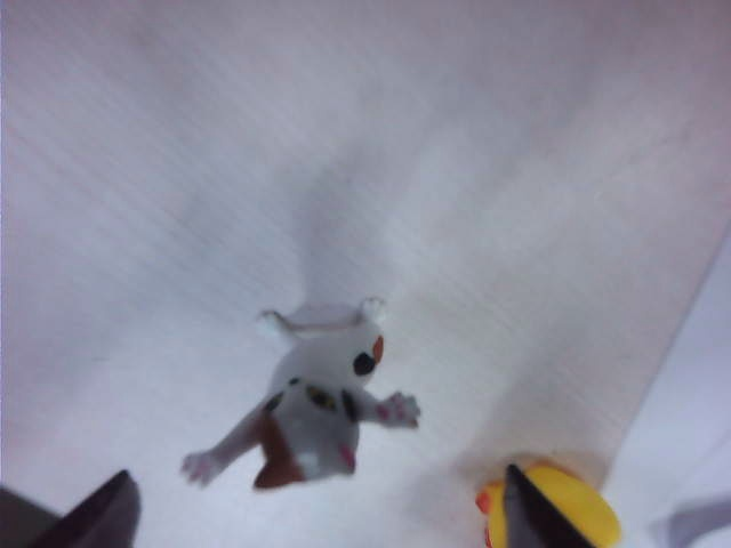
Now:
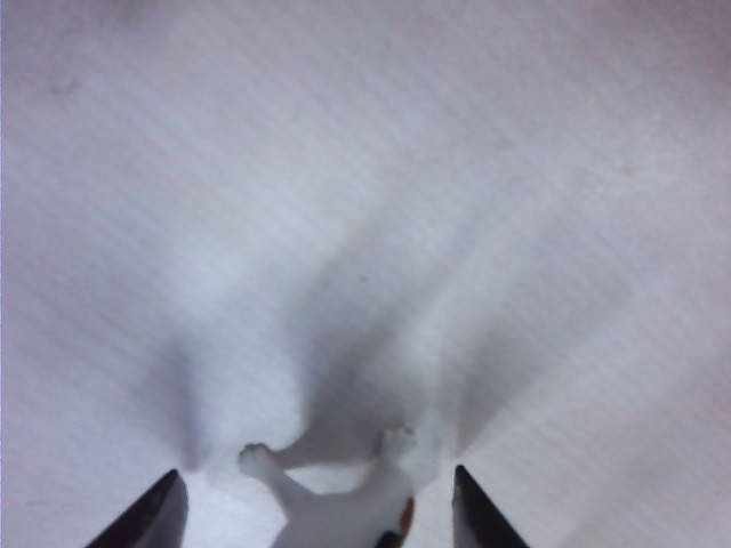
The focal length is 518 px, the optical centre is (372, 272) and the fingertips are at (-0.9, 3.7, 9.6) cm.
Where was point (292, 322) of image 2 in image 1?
[297, 213]
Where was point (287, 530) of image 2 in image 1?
[289, 355]
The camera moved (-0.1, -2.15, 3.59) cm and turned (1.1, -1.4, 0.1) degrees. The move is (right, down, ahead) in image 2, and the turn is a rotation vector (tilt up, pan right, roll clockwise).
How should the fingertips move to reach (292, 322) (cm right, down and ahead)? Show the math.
Same point in image 1: (297, 213)
Lens distortion: small
With the camera's turn undone = (297, 213) rotated by (-1.1, 1.4, -0.1) degrees = (310, 223)
Disparity in y = 223 - 322 = -99 px
Pixels from centre = 223 - 272 = -49 px
Depth = (focal length * move down - pixels from centre * move ahead) / disparity = (518 * (-2.15) - (-49) * 3.59) / (-99) = (-1113.7 - (-175.91)) / (-99) = -937.79 / (-99) = 9.5 cm
Right of the camera = (x - centre x) * depth / focal length = (292 - 372) * 9.5 / 518 = -1.5 cm
Down from the camera = (y - centre y) * depth / focal length = (322 - 272) * 9.5 / 518 = 0.9 cm
From the fingertips = (right, down, depth) - fingertips = (-1.5, 0.9, 9.5) - (-0.9, 3.7, 9.6) = (-0.6, -2.8, -0.1) cm
Between the fingers? no
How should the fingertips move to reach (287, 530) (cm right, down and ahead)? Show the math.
Same point in image 1: (289, 355)
Lens distortion: small
With the camera's turn undone = (289, 355) rotated by (-1.1, 1.4, -0.1) degrees = (302, 365)
Disparity in y = 365 - 530 = -165 px
Pixels from centre = 365 - 272 = 93 px
Depth = (focal length * move down - pixels from centre * move ahead) / disparity = (518 * (-2.15) - 93 * 3.59) / (-165) = (-1113.7 - 333.87) / (-165) = -1447.57 / (-165) = 8.8 cm
Right of the camera = (x - centre x) * depth / focal length = (287 - 372) * 8.8 / 518 = -1.4 cm
Down from the camera = (y - centre y) * depth / focal length = (530 - 272) * 8.8 / 518 = 4.4 cm
From the fingertips = (right, down, depth) - fingertips = (-1.4, 4.4, 8.8) - (-0.9, 3.7, 9.6) = (-0.5, 0.7, -0.8) cm
Between the fingers? yes
